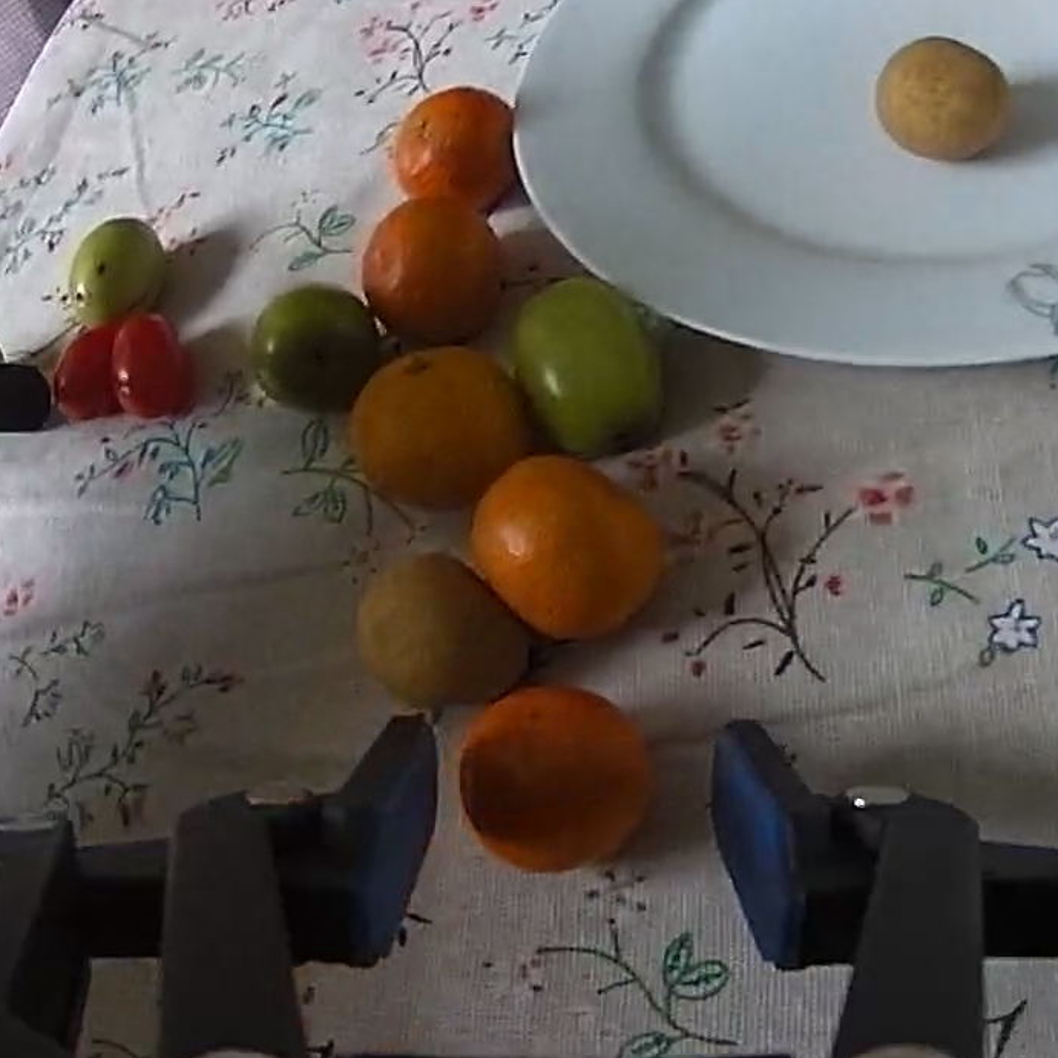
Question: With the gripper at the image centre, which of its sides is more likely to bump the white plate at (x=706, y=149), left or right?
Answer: right

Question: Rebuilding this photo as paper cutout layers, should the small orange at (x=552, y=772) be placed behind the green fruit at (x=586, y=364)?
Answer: no

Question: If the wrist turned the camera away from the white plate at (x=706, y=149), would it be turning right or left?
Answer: left

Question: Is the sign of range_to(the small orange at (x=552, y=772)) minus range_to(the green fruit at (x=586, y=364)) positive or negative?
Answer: negative

